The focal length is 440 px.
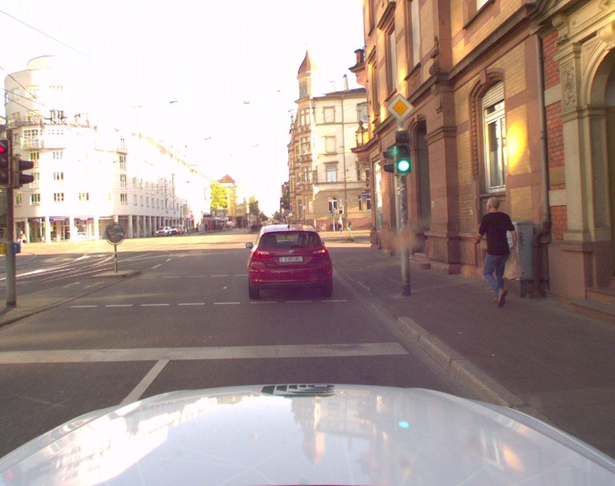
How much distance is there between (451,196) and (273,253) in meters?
5.08

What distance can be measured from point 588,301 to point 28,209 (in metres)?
65.7

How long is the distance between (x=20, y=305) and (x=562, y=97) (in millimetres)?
10009

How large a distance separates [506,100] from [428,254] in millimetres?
4791

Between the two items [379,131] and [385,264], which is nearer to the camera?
[385,264]

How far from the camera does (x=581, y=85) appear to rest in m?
6.39

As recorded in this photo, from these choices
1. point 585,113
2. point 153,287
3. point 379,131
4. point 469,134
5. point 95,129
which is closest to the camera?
point 585,113

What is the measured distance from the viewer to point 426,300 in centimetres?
799

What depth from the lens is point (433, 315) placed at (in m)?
6.64

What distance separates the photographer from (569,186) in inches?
263

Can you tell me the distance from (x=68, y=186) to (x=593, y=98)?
63.2m

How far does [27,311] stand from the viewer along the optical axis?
24.9 feet

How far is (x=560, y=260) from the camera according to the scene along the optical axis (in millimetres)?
7101

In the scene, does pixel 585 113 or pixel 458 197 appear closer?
pixel 585 113

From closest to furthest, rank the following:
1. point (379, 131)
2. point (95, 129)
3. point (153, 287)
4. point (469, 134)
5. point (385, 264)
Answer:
point (469, 134), point (153, 287), point (385, 264), point (379, 131), point (95, 129)

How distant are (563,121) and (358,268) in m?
7.60

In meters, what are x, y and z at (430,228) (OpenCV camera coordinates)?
(3.28, -0.41, 11.94)

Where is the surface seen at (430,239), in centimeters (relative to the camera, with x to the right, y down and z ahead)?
(327, -12, 1199)

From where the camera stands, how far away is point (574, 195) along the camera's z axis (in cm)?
662

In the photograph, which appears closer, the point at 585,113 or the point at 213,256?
the point at 585,113

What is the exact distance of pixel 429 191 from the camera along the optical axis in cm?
1186

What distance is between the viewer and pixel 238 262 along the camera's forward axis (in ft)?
53.8

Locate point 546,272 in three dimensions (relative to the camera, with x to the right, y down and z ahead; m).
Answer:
(3.91, 0.45, 7.47)
